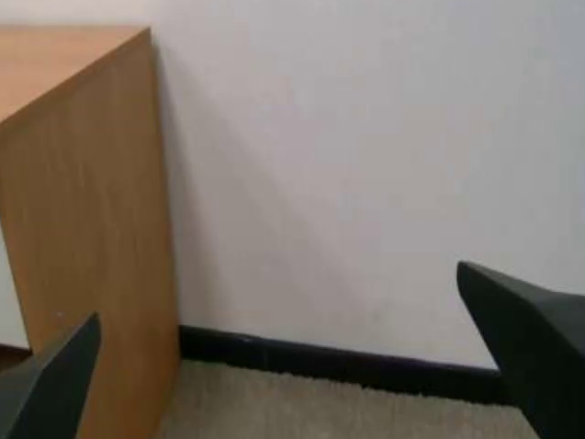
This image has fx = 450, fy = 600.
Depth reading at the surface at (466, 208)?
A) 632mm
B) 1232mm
A) 632mm
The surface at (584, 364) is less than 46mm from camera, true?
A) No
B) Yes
A) No
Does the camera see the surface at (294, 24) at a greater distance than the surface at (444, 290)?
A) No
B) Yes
A) No
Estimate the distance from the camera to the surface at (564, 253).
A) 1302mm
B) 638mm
B) 638mm
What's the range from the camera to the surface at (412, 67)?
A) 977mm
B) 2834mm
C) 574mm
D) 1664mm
C) 574mm
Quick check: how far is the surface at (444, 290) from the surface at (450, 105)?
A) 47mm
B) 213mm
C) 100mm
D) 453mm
B) 213mm
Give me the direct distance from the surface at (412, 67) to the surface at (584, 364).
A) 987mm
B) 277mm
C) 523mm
C) 523mm
